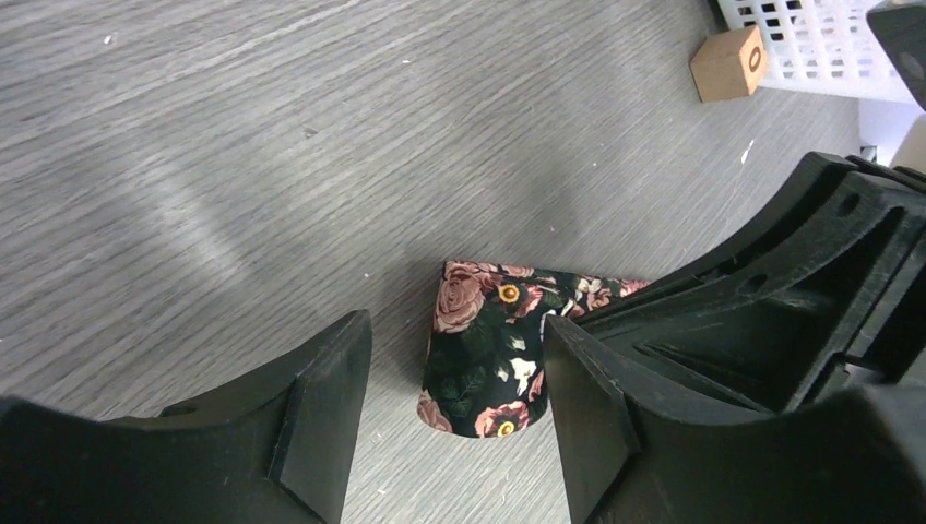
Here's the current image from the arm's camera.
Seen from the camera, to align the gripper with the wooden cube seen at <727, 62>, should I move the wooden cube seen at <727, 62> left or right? Left.
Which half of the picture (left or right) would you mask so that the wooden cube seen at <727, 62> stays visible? Left.
